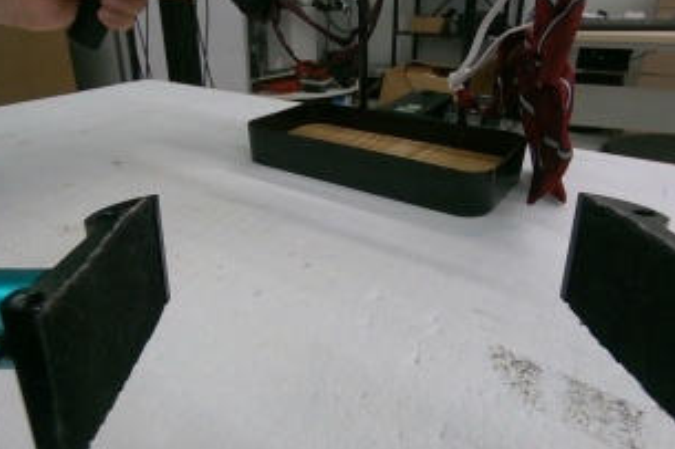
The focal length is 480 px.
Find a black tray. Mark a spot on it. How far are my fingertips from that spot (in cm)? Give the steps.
Where the fingertips would meet: pixel (352, 228), depth ≈ 11.2 cm
Black tray: pixel (437, 186), depth ≈ 29.7 cm
Forward = object depth - fingertip depth = 29.7 - 11.2 = 18.5 cm
Right of the fingertips ≈ 6.7 cm
Down from the fingertips ≈ -1.5 cm
Total distance = sqrt(forward^2 + right^2 + down^2) = sqrt(18.5^2 + 6.7^2 + (-1.5)^2) = 19.7 cm
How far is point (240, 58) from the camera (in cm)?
258.3
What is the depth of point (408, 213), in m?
0.301
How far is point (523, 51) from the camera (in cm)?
29.3
